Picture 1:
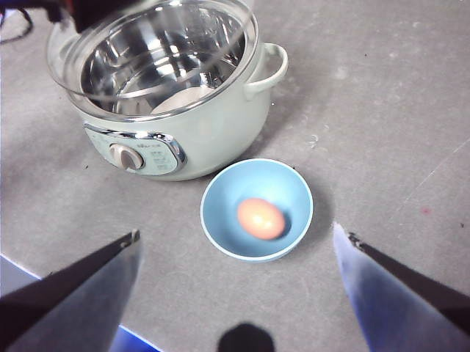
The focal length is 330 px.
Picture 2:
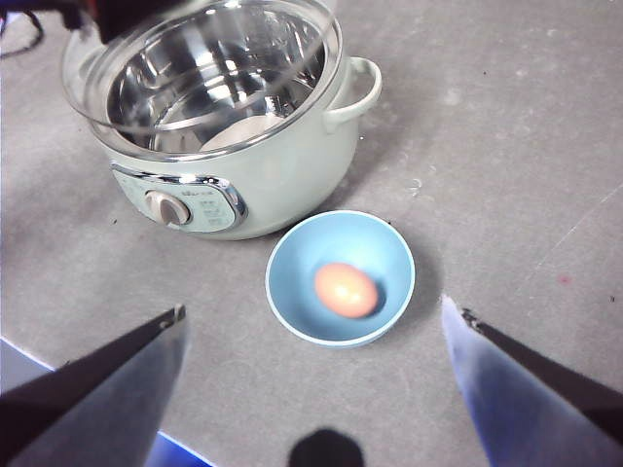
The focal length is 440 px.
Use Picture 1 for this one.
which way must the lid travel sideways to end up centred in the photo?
Right.
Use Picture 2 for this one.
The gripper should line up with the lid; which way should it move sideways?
Left.
